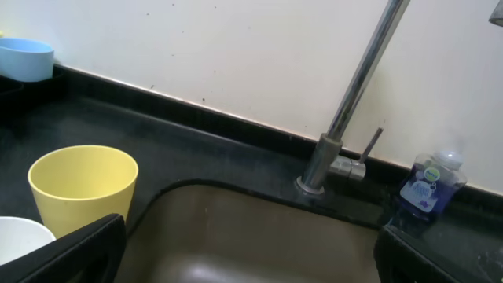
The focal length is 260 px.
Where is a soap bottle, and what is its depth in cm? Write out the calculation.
Position in the image: (435, 180)
Endpoints: (412, 213), (453, 151)
Size in pixels = √((453 - 412)² + (213 - 151)²) = 74 px
True size ≈ 13.2 cm
Depth = focal length × true size / size in pixels = 260 × 13.2 / 74 = 46.4 cm
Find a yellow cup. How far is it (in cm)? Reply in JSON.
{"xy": [82, 175], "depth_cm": 25.2}
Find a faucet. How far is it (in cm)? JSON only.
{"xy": [327, 161], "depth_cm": 42.3}
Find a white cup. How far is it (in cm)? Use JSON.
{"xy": [25, 235], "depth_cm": 20.1}
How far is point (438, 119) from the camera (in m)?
0.513
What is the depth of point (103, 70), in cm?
49.8
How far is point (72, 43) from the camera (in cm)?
47.8
